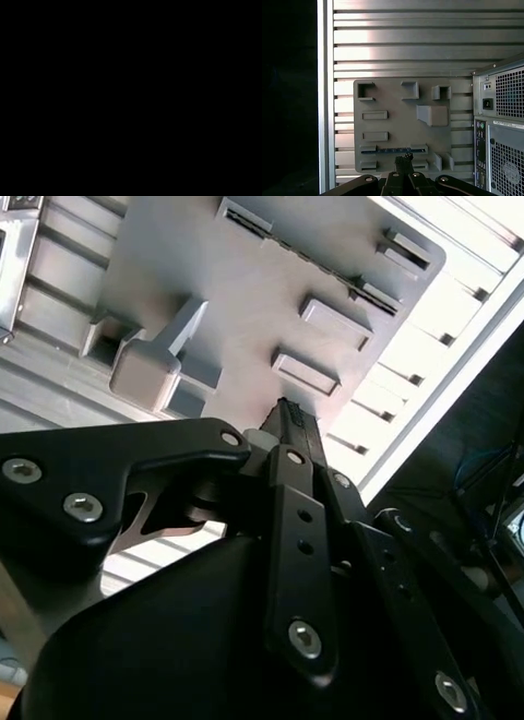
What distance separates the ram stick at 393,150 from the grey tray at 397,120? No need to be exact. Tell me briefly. Best guess: 0.07 meters.
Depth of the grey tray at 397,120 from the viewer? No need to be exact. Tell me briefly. It's about 0.36 meters away.
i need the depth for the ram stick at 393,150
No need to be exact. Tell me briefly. Somewhere near 0.35 meters.
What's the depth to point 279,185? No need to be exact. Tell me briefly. Around 1.14 meters.
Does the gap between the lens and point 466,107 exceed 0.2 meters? Yes.
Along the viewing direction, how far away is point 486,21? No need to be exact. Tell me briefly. Close to 0.38 meters.
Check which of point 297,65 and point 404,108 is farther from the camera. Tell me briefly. Point 297,65 is the farther one.
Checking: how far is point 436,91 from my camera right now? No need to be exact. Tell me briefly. Somewhere near 0.34 meters.
